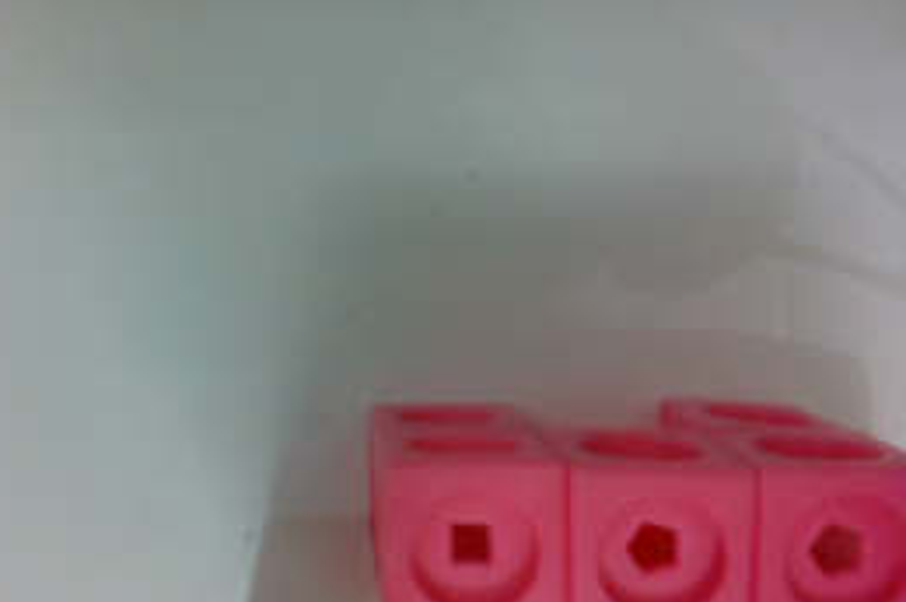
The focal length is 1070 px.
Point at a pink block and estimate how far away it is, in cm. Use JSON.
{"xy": [659, 498], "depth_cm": 11.5}
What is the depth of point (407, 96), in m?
0.150
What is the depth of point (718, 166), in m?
0.151
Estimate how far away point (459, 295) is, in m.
0.151
